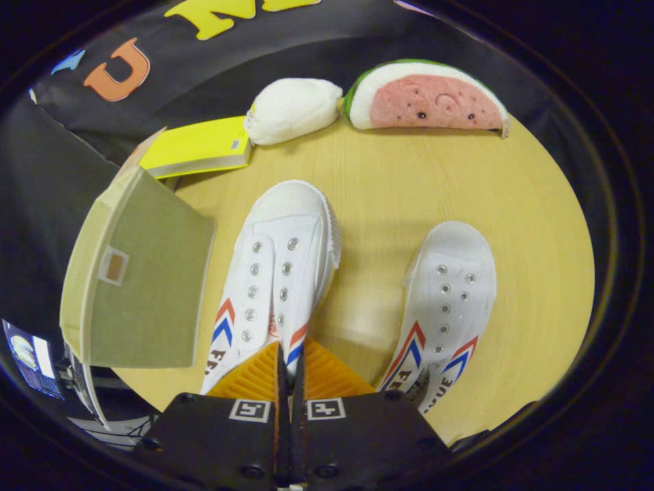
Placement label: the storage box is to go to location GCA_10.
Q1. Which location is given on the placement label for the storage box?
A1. The storage box is to go to location GCA_10.

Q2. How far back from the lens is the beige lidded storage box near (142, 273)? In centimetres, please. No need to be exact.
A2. Measured from the camera, the beige lidded storage box near (142, 273) is 17cm away.

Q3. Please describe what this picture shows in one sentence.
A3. A gripper reaches toward a pair of white shoes with red and blue stripes on a wooden surface, with a box, a yellow object and soft toys nearby.

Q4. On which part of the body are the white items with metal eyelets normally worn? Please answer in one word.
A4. Feet

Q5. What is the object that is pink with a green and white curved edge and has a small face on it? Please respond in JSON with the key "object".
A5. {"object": "watermelon slice plush toy"}

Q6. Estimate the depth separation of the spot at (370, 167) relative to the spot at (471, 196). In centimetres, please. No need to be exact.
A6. Along the depth axis, the spot at (370, 167) lies beyond the spot at (471, 196) by 6cm.

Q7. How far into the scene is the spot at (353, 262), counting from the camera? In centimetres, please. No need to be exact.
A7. In camera coordinates, the spot at (353, 262) has a depth of 24cm.

